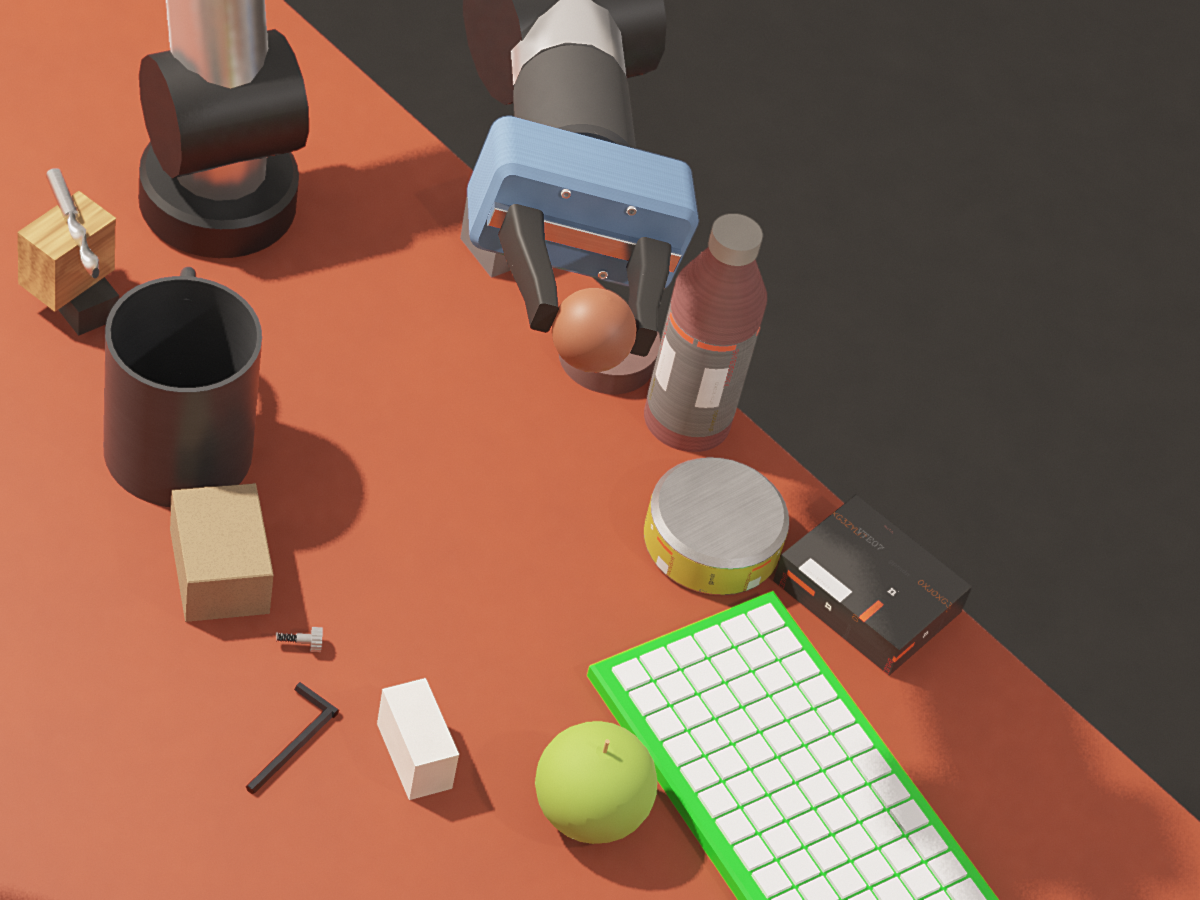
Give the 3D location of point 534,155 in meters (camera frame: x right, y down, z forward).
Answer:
(-0.032, -0.143, 1.346)

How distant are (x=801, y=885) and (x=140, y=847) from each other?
0.36 m

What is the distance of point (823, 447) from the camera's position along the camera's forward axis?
2.98m

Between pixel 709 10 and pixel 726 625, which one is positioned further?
pixel 709 10

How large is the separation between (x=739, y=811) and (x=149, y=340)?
0.45m

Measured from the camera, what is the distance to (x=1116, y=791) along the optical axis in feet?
5.35

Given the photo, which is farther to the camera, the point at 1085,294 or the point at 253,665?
the point at 1085,294

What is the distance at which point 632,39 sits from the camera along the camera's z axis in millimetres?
1487

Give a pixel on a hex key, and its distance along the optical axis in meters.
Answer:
(299, 740), 1.561 meters

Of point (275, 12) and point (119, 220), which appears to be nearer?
point (119, 220)

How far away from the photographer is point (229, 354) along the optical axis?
1.67 meters

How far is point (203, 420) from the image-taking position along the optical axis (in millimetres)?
1602

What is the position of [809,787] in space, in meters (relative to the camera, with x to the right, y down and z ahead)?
(0.119, 0.192, 1.579)

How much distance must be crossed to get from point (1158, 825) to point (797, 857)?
0.23 m

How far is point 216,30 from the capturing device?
5.553 feet

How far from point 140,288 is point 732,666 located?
0.41 meters

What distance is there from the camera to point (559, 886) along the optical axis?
5.029ft

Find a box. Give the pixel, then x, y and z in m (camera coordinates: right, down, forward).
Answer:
(221, 552), at (-0.217, 0.059, 1.595)

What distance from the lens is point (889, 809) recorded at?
1581 mm
